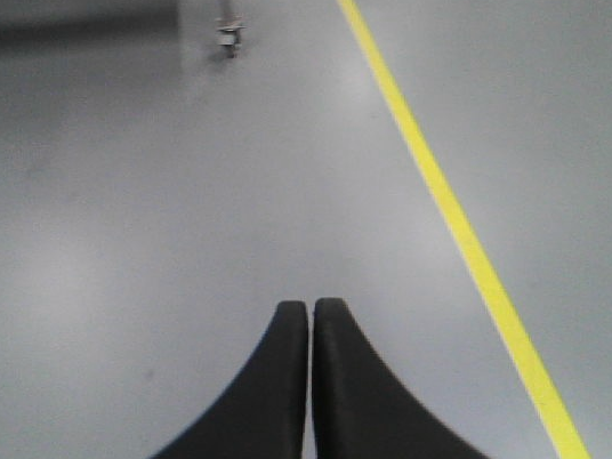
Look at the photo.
I'm checking: the spot at column 6, row 360 further than 1.9 m from the camera? Yes or no? no
What is the distance between the camera and the spot at column 369, row 49? 1.97 m
When you look at this picture and think about how far things are from the camera, which would you say is nearer, the spot at column 418, row 27 or the spot at column 597, row 344? the spot at column 597, row 344
Checking: how far is the spot at column 270, row 180 from my camera right now? 1.55 m
how far away is the spot at column 384, row 126 from the camera in this shot 1.69 m
